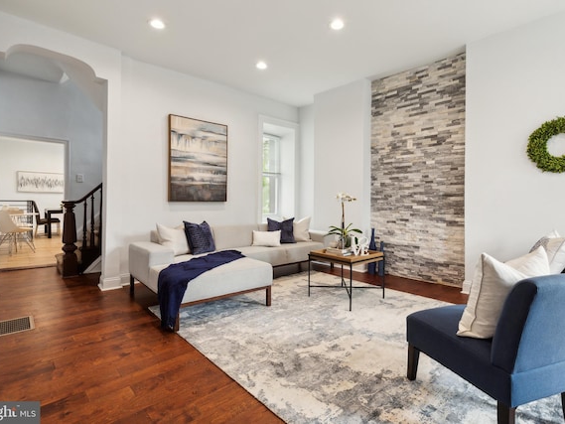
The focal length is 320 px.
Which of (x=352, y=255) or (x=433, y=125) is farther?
(x=433, y=125)

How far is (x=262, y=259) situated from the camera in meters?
4.27

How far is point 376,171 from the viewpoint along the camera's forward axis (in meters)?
5.01

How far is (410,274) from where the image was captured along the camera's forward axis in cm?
462

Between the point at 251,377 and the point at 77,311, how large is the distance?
6.99 ft

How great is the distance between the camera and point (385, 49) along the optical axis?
12.9 feet

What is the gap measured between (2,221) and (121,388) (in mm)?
5880

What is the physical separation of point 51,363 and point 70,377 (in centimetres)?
29

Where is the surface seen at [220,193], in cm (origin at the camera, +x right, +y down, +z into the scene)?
(-97, -30, 511)

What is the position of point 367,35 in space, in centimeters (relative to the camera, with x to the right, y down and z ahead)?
(96, -198, 359)

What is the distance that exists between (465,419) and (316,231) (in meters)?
3.90

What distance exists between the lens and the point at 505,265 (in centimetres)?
148

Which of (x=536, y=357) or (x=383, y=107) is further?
(x=383, y=107)

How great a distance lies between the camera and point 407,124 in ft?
15.1

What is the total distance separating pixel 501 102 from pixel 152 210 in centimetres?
450

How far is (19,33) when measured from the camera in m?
3.36

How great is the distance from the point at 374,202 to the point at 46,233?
8858 millimetres

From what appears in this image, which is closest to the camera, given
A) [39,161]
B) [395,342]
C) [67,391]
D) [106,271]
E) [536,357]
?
[536,357]

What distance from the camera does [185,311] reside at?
3.19 metres

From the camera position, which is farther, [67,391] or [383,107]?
[383,107]

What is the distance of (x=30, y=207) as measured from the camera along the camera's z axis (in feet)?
31.4

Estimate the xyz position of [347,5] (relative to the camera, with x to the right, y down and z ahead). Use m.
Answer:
(0.61, -1.96, 3.04)

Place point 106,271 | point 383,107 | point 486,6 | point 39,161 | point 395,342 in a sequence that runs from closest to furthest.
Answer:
point 395,342 → point 486,6 → point 106,271 → point 383,107 → point 39,161
